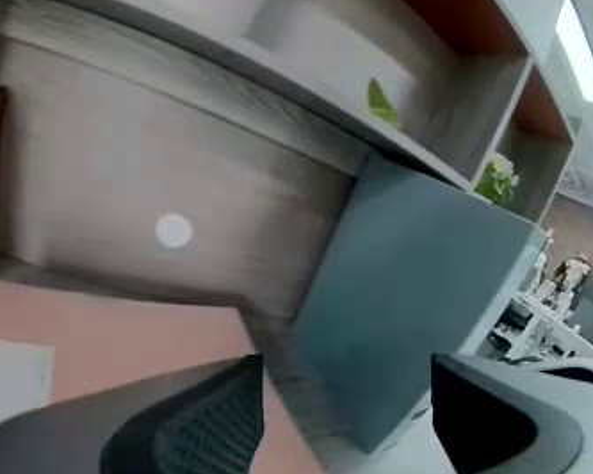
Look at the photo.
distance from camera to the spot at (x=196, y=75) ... 26.7 cm.
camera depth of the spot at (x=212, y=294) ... 41.7 cm.
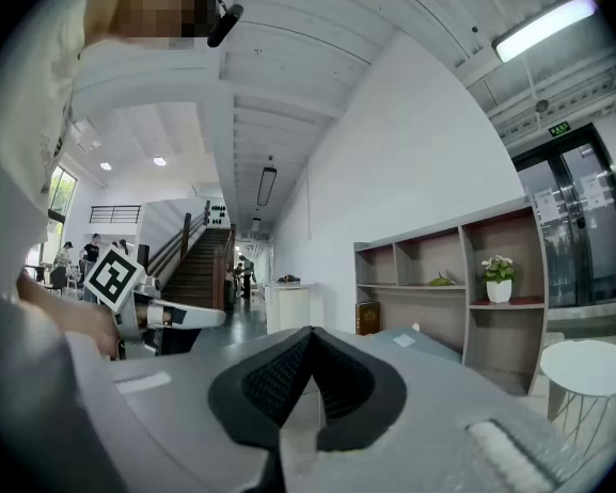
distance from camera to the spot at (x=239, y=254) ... 529.9 cm.
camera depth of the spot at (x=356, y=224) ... 119.8 cm.
